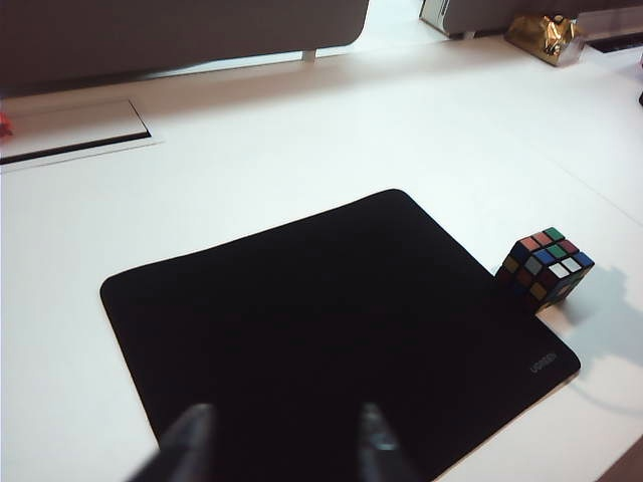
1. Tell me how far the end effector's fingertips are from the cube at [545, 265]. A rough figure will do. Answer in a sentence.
The gap from the gripper tips to the cube at [545, 265] is around 41 cm.
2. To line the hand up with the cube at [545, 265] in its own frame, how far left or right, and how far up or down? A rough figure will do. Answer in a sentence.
To line the gripper up with the cube at [545, 265] in its own frame, it should move 22 cm right and 16 cm down.
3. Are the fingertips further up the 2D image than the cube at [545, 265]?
No.
